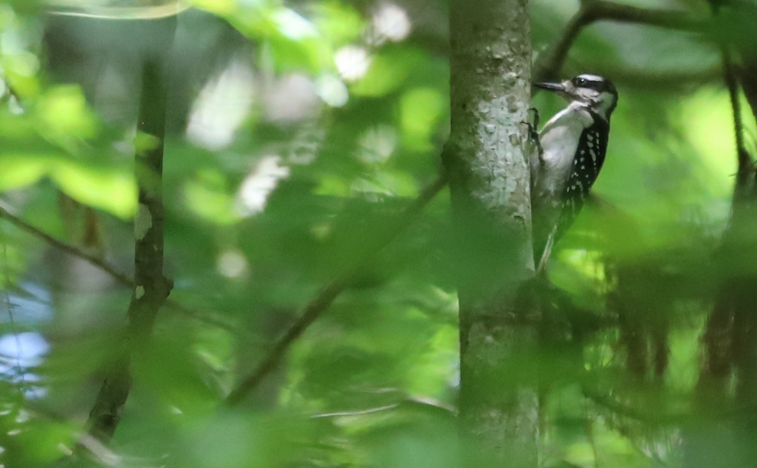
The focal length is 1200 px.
Operator: Does the hairy woodpecker at pixel [568, 157] surpass 9.3 centimeters in width? True or false?
Robot: false
